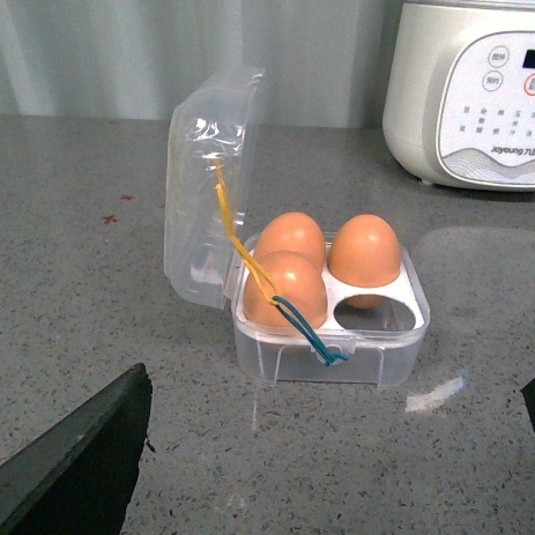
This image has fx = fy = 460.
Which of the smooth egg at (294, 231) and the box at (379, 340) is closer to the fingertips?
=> box
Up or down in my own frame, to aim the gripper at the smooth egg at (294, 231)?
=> down
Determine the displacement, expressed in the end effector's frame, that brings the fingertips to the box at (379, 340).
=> right: 0.030 m; down: 0.061 m; forward: 0.096 m
